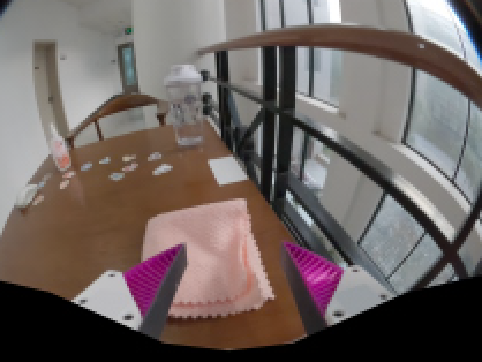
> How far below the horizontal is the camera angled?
35 degrees.
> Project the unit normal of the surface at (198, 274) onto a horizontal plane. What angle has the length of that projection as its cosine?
88 degrees.
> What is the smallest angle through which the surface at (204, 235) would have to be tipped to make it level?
24 degrees.
